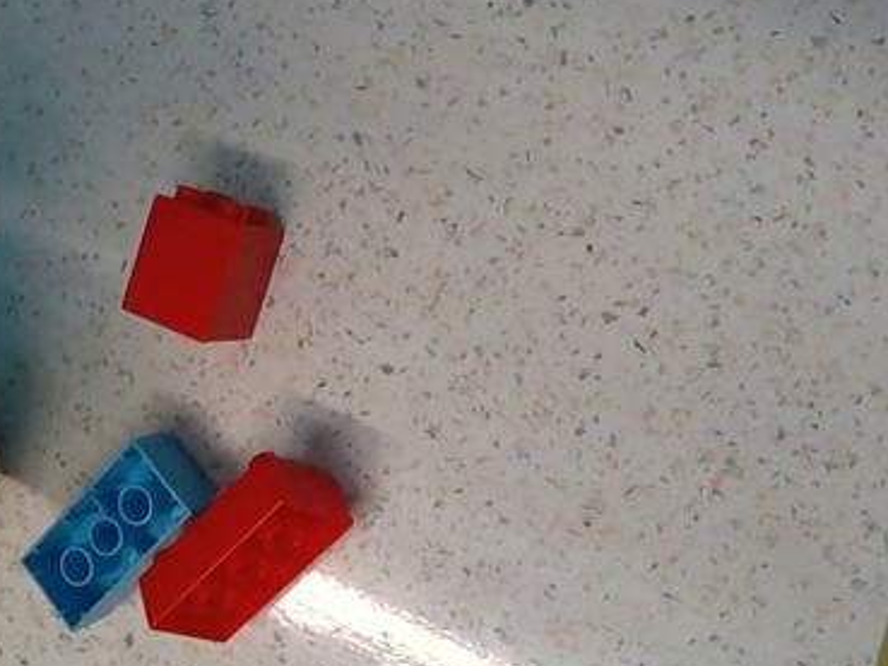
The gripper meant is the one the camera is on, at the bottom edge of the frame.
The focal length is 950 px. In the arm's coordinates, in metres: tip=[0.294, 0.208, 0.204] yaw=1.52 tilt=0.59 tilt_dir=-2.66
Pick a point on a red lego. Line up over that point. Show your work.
Red lego: at (270, 525)
Spot straight below the gripper: (616, 447)
Error right in the image ≈ -0.098 m
Error up in the image ≈ -0.023 m
Image right, in the arm's axes = (cos(yaw), sin(yaw)) = (cos(1.52), sin(1.52)) = (0.051, 0.999)
Image up, in the arm's axes = (-sin(yaw), cos(yaw)) = (-0.999, 0.051)
Move = error right · image right + error up · image up = -0.098 · (0.051, 0.999) + (-0.023) · (-0.999, 0.051) = (0.018, -0.099) m
Goal = tip + move = (0.294, 0.208) + (0.018, -0.099) = (0.312, 0.109) m
Distance to move = √(0.018² + (-0.099)²) = 0.101 m
Lined up to begin with (within 0.02 m)? 0.101 ≥ 0.02, so no
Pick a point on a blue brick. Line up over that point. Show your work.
Blue brick: at (87, 561)
Spot straight below the gripper: (616, 447)
Error right in the image ≈ -0.173 m
Error up in the image ≈ -0.042 m
Image right, in the arm's axes = (cos(yaw), sin(yaw)) = (cos(1.52), sin(1.52)) = (0.051, 0.999)
Image up, in the arm's axes = (-sin(yaw), cos(yaw)) = (-0.999, 0.051)
Move = error right · image right + error up · image up = -0.173 · (0.051, 0.999) + (-0.042) · (-0.999, 0.051) = (0.033, -0.175) m
Goal = tip + move = (0.294, 0.208) + (0.033, -0.175) = (0.327, 0.033) m
Distance to move = √(0.033² + (-0.175)²) = 0.178 m
Lined up to begin with (within 0.02 m)? 0.178 ≥ 0.02, so no
